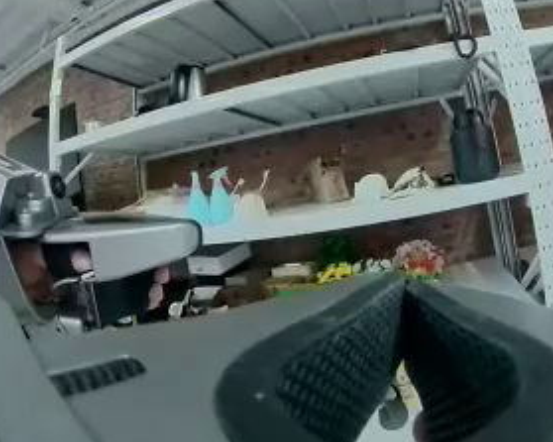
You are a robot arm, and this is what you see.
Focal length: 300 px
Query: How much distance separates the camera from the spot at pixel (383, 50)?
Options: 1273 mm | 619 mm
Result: 1273 mm
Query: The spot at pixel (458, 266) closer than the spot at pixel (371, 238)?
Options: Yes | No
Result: Yes
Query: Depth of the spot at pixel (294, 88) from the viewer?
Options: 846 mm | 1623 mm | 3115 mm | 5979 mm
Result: 846 mm
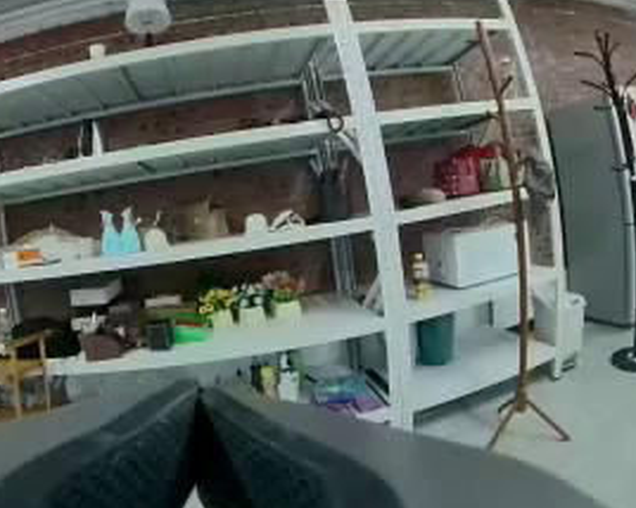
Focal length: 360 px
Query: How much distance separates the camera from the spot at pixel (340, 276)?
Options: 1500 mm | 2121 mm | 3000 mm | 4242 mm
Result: 2121 mm
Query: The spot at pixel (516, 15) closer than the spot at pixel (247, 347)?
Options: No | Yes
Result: No
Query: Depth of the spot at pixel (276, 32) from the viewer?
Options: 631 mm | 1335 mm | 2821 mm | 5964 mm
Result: 1335 mm
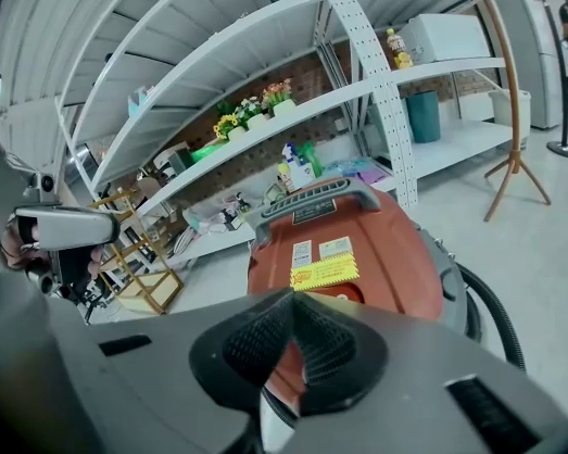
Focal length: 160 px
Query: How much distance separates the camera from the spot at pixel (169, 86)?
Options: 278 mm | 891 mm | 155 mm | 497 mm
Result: 497 mm
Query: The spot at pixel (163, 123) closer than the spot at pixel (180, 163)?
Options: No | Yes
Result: No
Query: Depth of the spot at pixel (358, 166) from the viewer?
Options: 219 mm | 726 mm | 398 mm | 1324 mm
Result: 726 mm
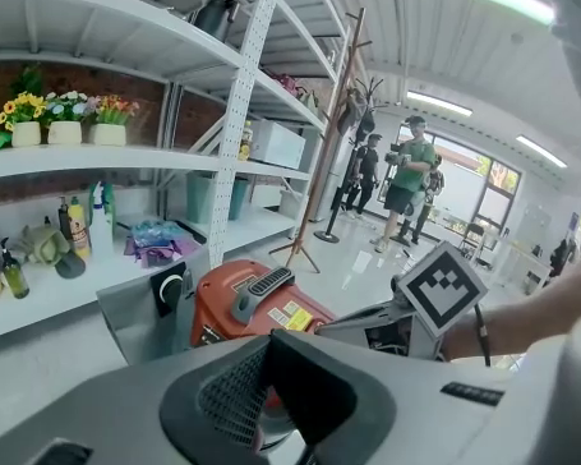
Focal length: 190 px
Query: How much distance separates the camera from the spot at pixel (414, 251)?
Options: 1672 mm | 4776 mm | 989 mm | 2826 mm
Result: 2826 mm
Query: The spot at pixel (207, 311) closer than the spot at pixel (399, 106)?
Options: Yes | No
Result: Yes
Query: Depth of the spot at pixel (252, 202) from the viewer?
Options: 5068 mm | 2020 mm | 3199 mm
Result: 2020 mm
